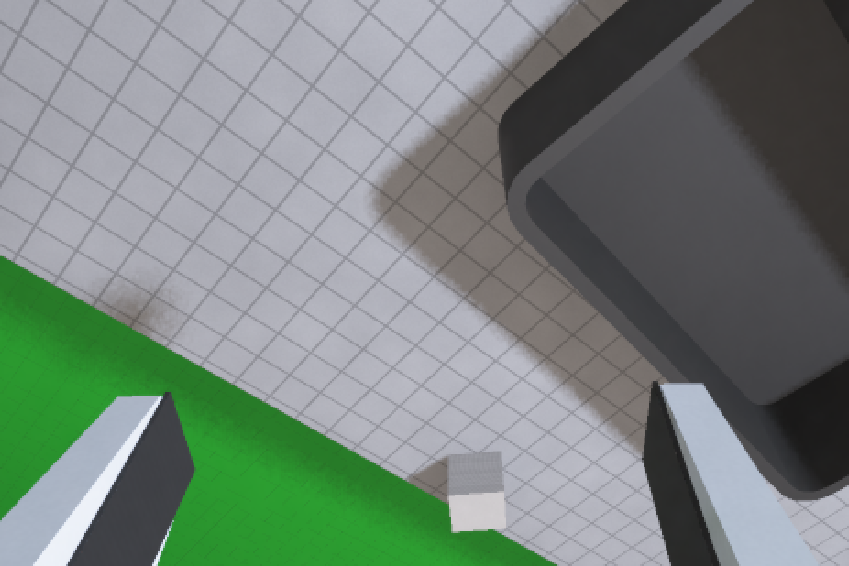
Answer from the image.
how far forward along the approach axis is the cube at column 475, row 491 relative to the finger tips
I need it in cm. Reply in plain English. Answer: Something like 16.4 centimeters.
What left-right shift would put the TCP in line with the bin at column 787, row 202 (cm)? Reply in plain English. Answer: Estimate: 14.1 centimeters to the right.
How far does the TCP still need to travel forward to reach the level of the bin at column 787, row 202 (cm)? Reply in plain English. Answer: Close to 18.6 centimeters.
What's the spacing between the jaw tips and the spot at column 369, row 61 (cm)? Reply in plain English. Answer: It's 18.6 centimeters.
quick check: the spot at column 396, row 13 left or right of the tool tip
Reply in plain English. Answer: Left!
